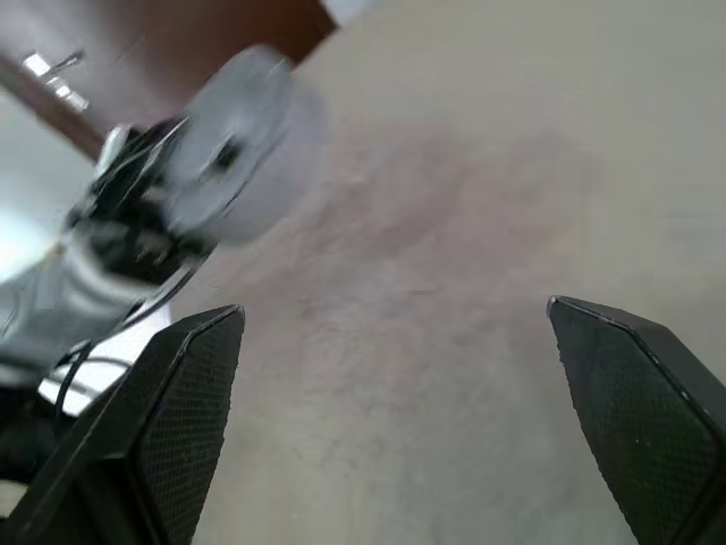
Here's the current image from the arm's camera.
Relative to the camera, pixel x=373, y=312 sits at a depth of 10in.
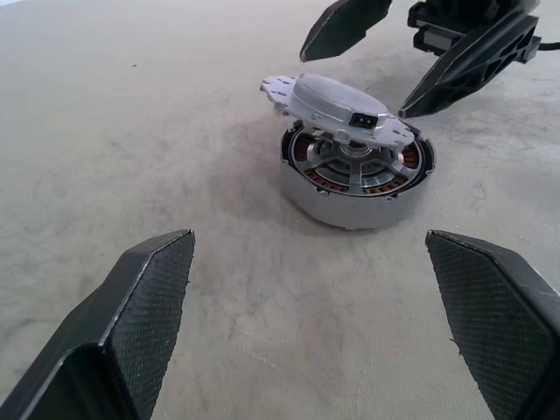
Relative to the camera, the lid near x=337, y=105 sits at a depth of 7in.
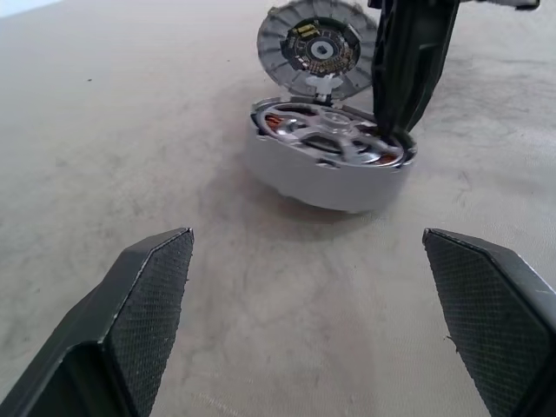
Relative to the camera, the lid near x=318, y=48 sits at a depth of 8in.
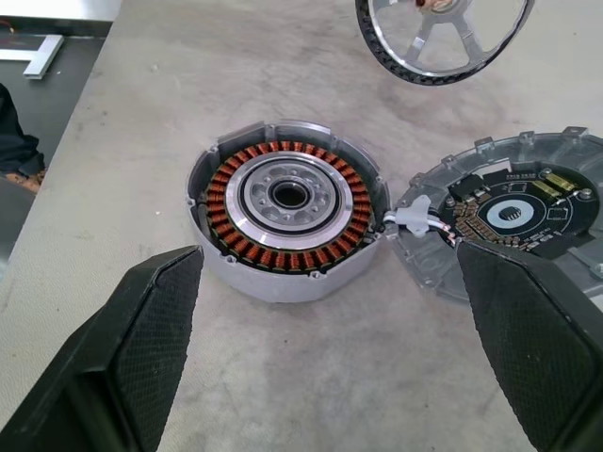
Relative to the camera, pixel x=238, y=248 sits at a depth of 6in.
